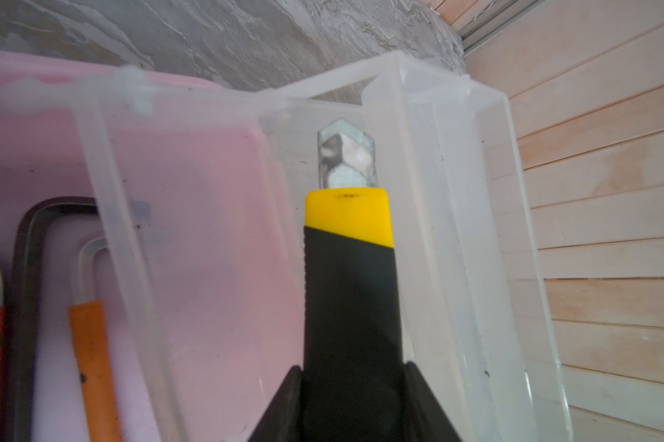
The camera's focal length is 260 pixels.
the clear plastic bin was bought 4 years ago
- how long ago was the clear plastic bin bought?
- 4 years ago
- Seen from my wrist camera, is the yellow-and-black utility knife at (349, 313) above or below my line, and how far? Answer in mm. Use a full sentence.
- On the wrist cam picture, the yellow-and-black utility knife at (349, 313) is away from where the fingers aim, vertically, by 31 millimeters up.
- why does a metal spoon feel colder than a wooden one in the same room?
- metal conducts heat away from your hand faster than wood does.
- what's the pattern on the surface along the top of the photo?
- grey with pale marble-like veins
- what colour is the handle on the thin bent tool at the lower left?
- it's orange.
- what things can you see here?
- a utility knife, a clear plastic bin, bent metal tools, gripper fingers
